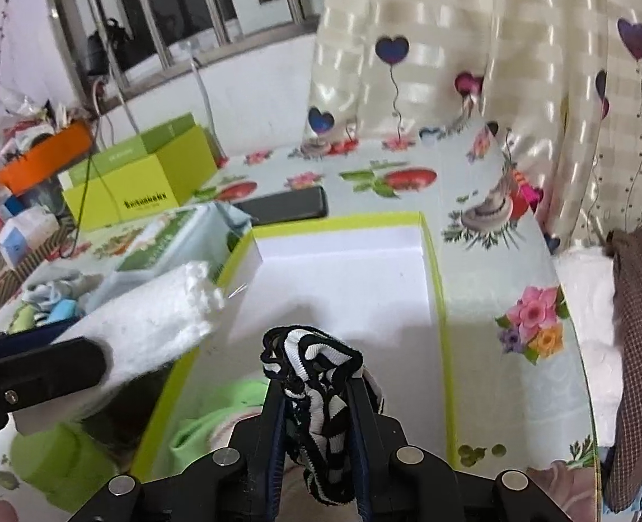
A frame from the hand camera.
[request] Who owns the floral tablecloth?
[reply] Can't tell from the photo.
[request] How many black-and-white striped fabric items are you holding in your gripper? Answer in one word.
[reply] One
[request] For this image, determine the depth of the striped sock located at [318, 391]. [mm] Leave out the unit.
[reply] 104
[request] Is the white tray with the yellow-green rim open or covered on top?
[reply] It is open on top.
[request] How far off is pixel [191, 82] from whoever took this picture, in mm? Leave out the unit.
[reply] 531
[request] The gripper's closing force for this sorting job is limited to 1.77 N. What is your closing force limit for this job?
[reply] The closing force limit is 1.77 N.
